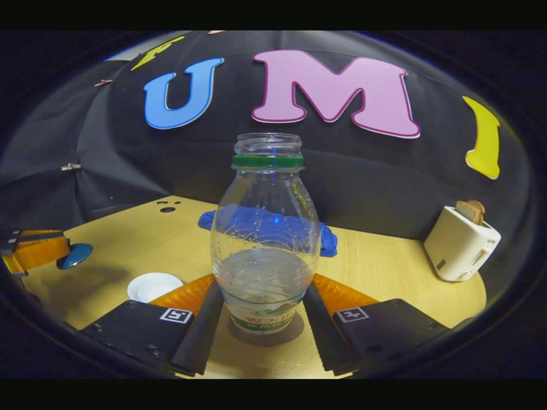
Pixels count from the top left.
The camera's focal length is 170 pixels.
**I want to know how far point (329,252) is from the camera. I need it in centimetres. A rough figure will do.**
35 centimetres

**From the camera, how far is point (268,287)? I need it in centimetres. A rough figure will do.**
9 centimetres

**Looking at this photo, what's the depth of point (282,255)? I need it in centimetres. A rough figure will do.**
9 centimetres

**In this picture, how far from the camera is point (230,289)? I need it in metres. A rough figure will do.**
0.09 metres

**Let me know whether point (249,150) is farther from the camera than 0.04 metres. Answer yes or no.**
Yes

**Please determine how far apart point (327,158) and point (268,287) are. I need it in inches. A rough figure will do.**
15 inches

